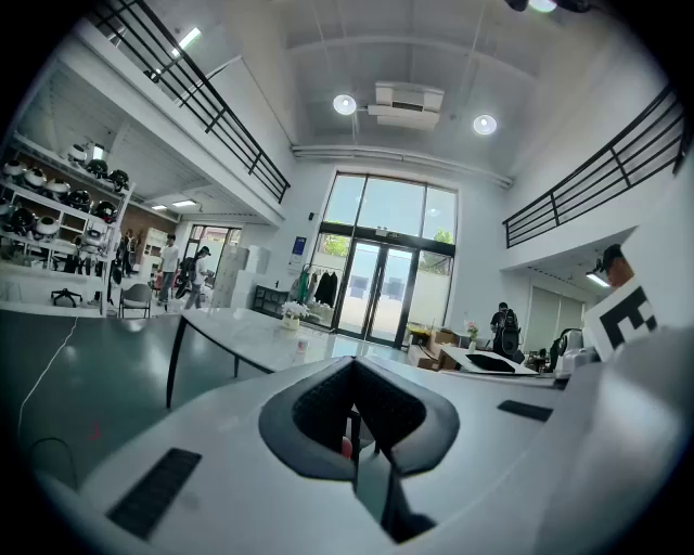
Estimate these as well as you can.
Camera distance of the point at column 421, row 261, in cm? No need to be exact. 373 centimeters
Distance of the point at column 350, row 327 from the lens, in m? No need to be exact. 3.77 meters
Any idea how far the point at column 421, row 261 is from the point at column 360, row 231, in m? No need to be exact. 1.66 meters
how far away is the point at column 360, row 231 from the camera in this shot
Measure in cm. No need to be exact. 400 centimeters
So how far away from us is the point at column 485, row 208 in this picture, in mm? 3362 millimeters
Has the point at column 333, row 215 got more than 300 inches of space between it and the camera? no
